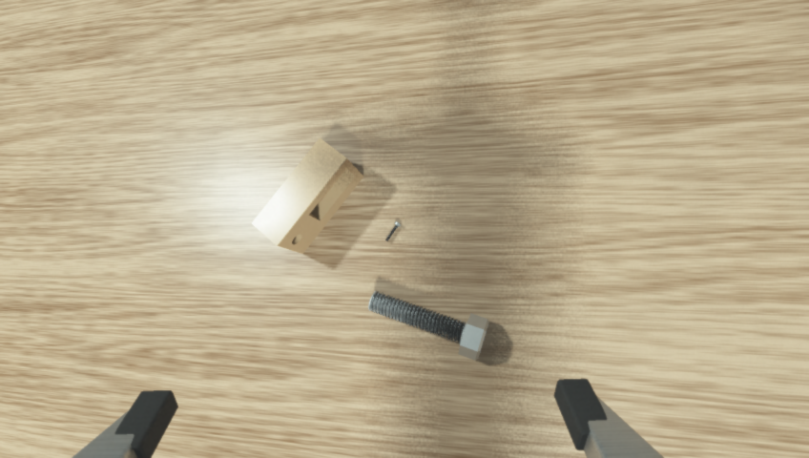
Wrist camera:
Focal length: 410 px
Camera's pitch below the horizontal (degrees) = 73 deg
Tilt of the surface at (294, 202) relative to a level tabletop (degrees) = 0 deg
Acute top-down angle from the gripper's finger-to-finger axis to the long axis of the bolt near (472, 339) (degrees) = 20 deg
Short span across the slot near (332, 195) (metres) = 0.020 m
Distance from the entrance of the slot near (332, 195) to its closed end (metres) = 0.010 m
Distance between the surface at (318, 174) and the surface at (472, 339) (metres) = 0.157 m
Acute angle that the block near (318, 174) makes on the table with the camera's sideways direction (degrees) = 51 deg
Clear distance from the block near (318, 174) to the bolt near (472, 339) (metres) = 0.070 m
